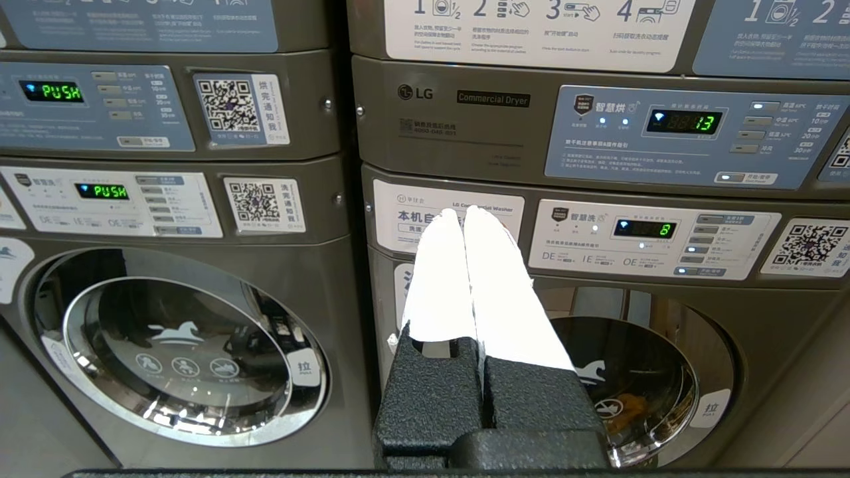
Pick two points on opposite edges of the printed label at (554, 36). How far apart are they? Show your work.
True size ~ 28.6 cm
Endpoints: (386, 36), (683, 36)
Apparent size = 683 - 386 = 297 px
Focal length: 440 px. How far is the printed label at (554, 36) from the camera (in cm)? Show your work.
Depth = focal length * true size / apparent size = 440 * 28.6 / 297 = 42.4 cm
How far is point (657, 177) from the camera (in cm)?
48.8
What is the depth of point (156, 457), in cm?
100.9
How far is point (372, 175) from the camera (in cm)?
55.8
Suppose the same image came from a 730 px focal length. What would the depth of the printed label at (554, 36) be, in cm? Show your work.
Depth = focal length * true size / apparent size = 730 * 28.6 / 297 = 70.3 cm
